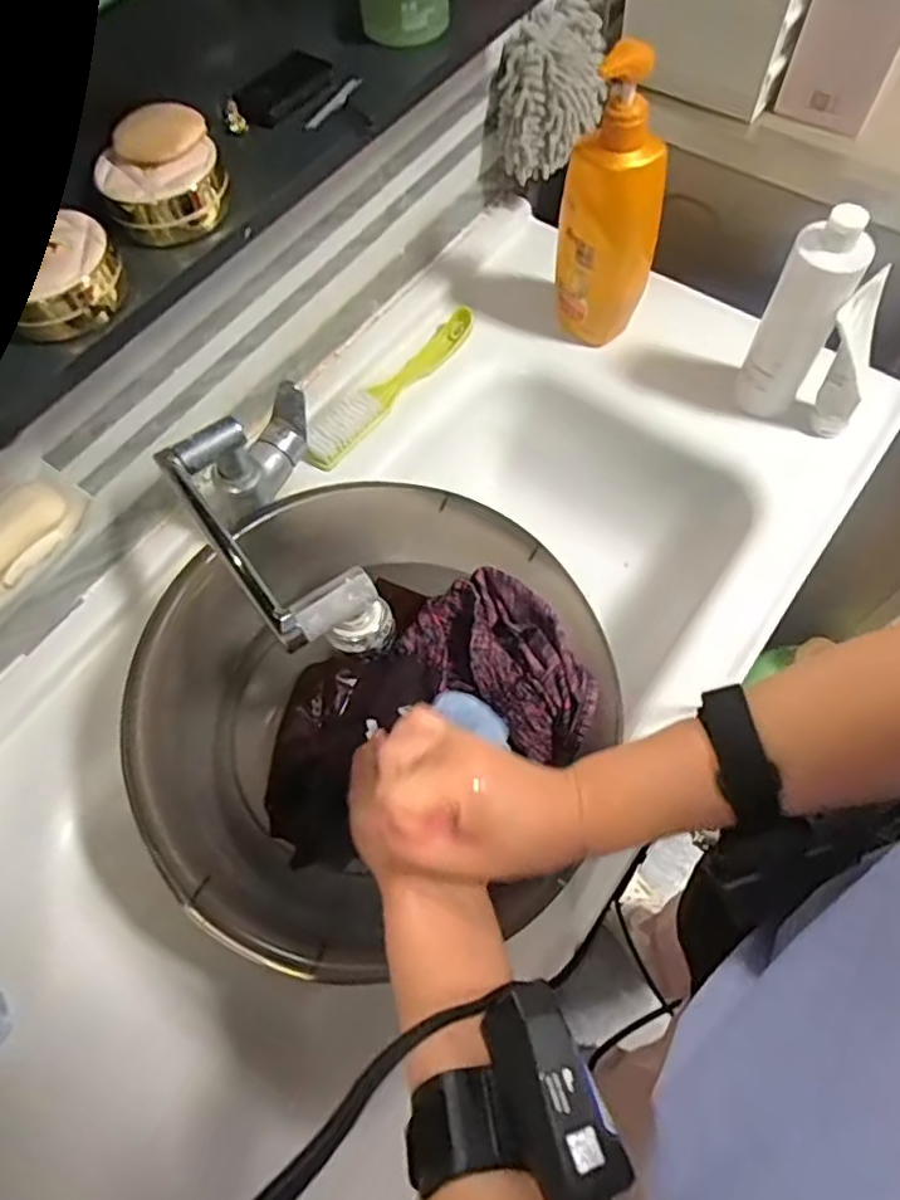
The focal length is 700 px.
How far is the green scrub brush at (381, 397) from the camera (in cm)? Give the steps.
Edges: (305, 462), (469, 308)
True size across the view ≈ 23.2 cm
Apparent size = sqrt((469 - 305)^2 + (462 - 308)^2) = 225 px
Depth = focal length * true size / apparent size = 700 * 23.2 / 225 = 72.2 cm
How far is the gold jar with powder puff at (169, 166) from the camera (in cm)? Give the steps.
Edges: (161, 102), (161, 248)
True size across the view ≈ 8.8 cm
Apparent size = 248 - 102 = 146 px
Depth = focal length * true size / apparent size = 700 * 8.8 / 146 = 42.2 cm
